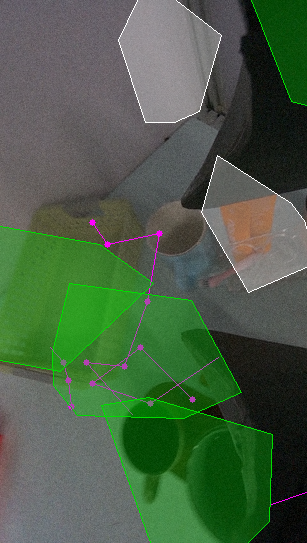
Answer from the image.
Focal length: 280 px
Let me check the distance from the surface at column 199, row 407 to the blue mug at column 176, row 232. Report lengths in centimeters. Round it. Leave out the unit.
24
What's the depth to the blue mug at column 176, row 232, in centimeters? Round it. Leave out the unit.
41
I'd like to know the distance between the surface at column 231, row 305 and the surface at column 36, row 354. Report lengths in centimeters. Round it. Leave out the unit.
36
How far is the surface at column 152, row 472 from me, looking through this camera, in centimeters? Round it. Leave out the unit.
27
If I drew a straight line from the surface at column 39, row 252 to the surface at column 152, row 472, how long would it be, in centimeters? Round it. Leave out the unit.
41
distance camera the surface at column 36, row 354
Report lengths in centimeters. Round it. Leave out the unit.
50
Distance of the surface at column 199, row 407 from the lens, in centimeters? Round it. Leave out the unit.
35
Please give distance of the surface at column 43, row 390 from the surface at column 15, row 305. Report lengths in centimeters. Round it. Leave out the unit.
16
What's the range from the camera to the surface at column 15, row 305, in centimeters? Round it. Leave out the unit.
48
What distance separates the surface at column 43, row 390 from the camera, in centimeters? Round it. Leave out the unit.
47
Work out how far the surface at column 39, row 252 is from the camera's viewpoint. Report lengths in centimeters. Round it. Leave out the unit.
53
